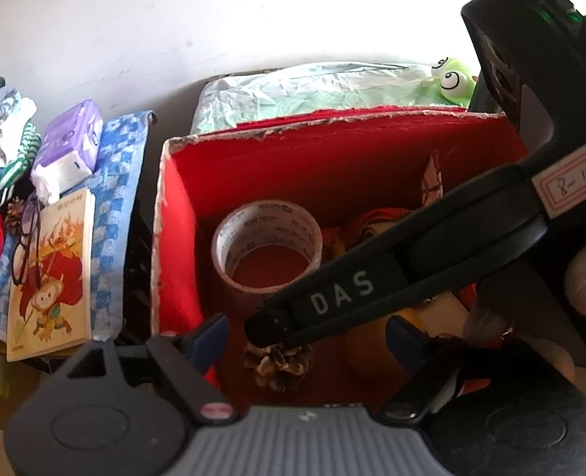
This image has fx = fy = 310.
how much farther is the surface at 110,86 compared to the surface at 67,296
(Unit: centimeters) 23.0 cm
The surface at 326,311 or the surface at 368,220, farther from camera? the surface at 368,220
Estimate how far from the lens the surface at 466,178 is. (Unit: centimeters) 27.7 cm
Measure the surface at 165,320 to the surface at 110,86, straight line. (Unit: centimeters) 59.8 cm
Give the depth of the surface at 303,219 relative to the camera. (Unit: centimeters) 24.7 cm
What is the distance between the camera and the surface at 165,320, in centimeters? 13.2 cm
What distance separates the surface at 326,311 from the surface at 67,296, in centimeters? 32.3 cm
